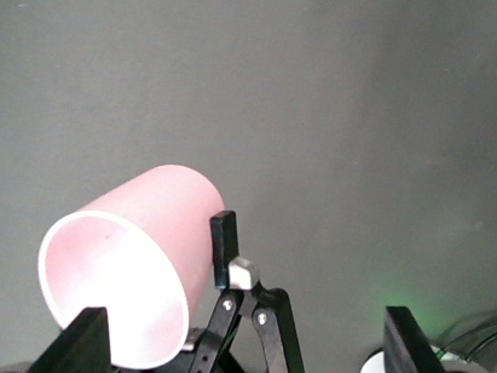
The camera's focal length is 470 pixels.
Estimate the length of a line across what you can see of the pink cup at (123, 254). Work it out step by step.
Actual size ≈ 7.9 cm
Edges: (51, 227), (203, 286)
Apparent size = √((203 − 51)² + (286 − 227)²) = 163 px
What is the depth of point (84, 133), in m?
0.647
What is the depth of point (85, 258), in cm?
24.9
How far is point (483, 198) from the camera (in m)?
0.720
